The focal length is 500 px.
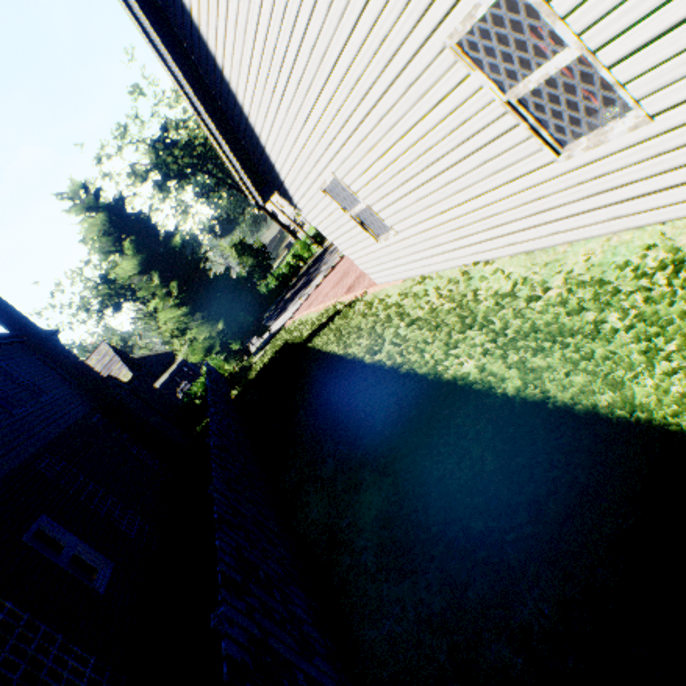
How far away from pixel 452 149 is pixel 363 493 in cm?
403

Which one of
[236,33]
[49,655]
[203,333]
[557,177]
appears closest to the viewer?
[557,177]

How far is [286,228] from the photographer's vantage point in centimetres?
5236

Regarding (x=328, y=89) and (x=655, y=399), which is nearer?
(x=655, y=399)

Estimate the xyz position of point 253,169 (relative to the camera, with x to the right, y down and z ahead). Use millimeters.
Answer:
(-1965, -3779, 10754)

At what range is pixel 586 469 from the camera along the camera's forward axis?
337 cm

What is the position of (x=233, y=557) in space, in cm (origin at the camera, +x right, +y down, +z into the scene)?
(-95, 184, 420)

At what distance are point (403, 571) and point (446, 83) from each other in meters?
4.55

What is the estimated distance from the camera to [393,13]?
478 cm

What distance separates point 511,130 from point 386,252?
496cm

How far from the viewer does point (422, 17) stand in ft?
15.1

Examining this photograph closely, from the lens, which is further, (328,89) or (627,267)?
(328,89)

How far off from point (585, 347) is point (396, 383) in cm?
257

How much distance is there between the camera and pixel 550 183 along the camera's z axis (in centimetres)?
540

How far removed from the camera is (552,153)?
16.4 feet

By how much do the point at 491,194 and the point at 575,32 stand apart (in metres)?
2.38

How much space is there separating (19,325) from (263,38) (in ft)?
46.5

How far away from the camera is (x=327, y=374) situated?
9.41 meters

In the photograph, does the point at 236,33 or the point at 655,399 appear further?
the point at 236,33

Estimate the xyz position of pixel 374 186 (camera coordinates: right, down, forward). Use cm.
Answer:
(46, -246, 798)

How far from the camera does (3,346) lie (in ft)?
46.9

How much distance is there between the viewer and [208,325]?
1094 inches

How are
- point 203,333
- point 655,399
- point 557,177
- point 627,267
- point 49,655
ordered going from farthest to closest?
point 203,333 → point 49,655 → point 557,177 → point 627,267 → point 655,399
